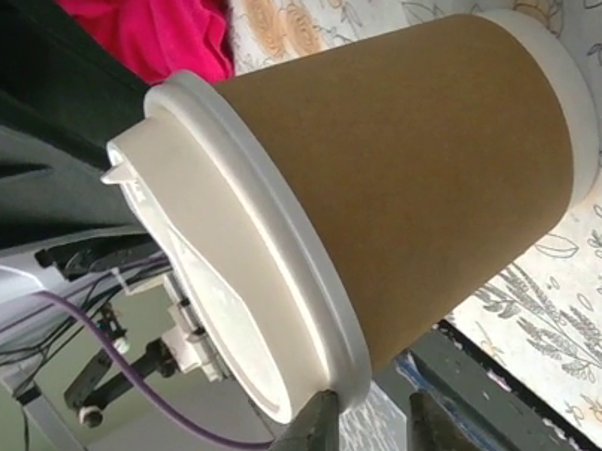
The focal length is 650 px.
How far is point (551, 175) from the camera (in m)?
0.157
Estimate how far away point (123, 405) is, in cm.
159.1
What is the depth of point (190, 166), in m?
0.124
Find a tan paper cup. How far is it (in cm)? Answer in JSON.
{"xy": [344, 182], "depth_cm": 12.8}
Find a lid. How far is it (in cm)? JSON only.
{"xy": [217, 208], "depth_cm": 12.2}
